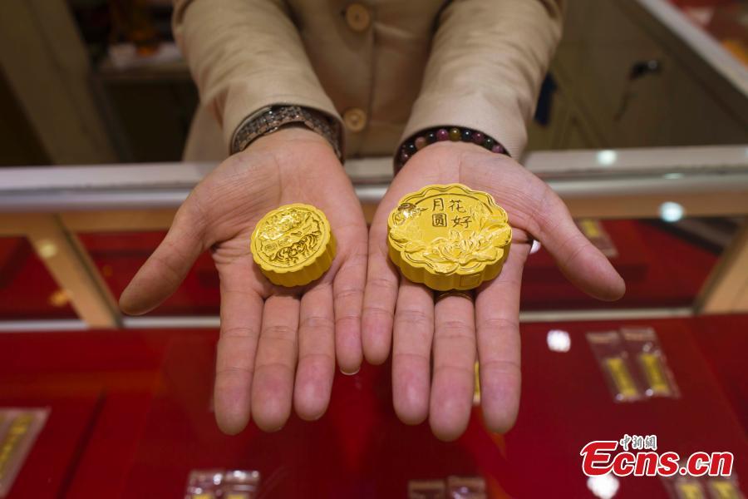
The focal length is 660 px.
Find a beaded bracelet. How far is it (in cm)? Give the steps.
Location: (443, 137)
Endpoints: (400, 147), (495, 139)
Apparent size = √((495 - 400)² + (147 - 139)²) = 95 px
Real size ≈ 5.6 cm
Distance = focal length × real size / apparent size = 660 × 5.6 / 95 = 38.9 cm
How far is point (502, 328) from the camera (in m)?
0.31
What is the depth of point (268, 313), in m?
0.34
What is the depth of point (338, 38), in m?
0.41
